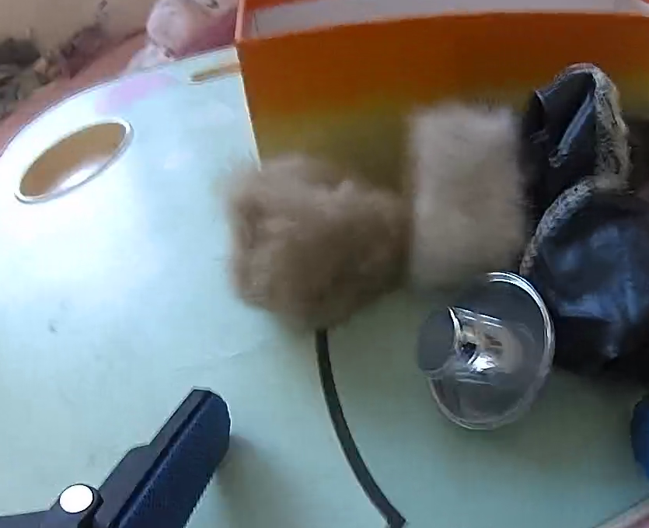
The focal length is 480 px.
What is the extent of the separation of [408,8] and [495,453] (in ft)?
0.769

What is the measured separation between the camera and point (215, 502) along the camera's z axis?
0.122 metres

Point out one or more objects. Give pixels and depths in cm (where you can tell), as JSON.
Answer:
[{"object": "mint-green table", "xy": [43, 315], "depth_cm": 19.3}, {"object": "orange box", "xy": [493, 82], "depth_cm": 15.2}, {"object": "clear round lid", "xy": [483, 350]}]

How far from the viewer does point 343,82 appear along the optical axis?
0.149 metres

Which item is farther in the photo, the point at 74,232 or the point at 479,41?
the point at 74,232

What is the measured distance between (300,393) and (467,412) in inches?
2.04

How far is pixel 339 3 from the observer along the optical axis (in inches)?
9.48

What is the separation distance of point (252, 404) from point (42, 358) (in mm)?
103

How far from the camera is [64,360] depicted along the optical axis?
17.3 centimetres

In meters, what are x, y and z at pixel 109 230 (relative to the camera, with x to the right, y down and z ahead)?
(-0.110, -0.016, 0.225)

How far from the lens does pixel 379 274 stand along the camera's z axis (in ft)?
0.506

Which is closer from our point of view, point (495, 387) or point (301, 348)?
point (495, 387)

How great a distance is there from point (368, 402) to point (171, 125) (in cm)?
22.9

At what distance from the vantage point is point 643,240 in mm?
100

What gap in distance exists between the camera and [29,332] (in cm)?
18.7

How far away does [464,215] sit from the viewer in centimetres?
12.9

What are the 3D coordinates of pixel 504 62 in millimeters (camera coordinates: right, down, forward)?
(60, -70, 147)

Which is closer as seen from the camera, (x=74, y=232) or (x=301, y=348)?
(x=301, y=348)
